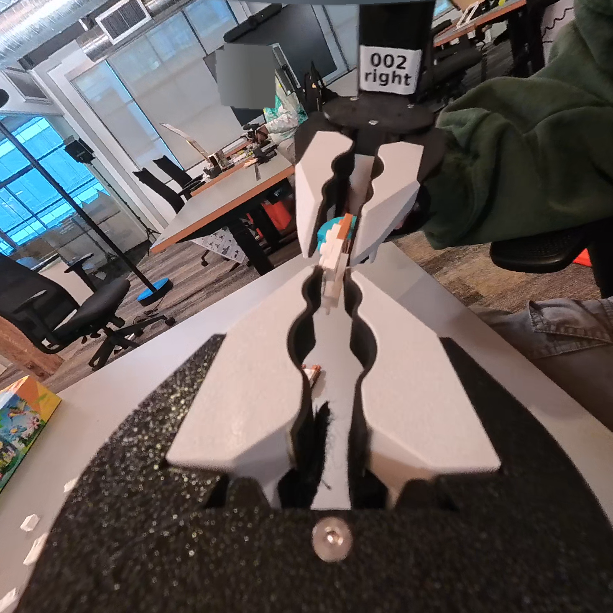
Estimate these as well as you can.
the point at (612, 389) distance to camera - 240 millimetres
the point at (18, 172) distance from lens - 4875 millimetres
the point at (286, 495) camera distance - 218 millimetres
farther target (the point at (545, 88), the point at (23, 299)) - the point at (23, 299)
